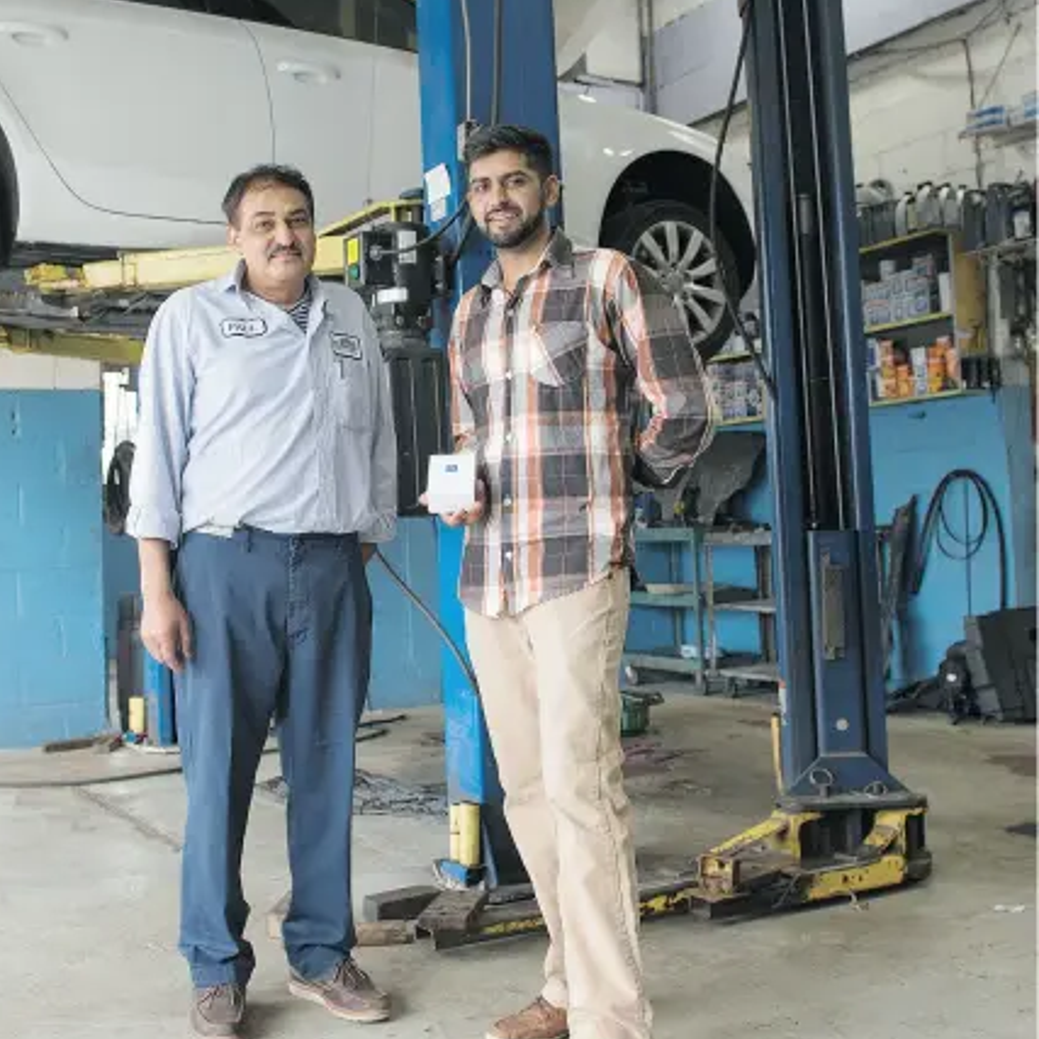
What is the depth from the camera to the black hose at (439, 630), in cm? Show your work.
Opposite edges: (377, 549), (478, 687)
Physical size across the view ~ 40.8 cm
Size in pixels = sqrt((478 - 377)**2 + (687 - 549)**2) = 171 px
Focal length ~ 1270 px
Depth = focal length * physical size / size in pixels = 1270 * 40.8 / 171 = 303.0 cm
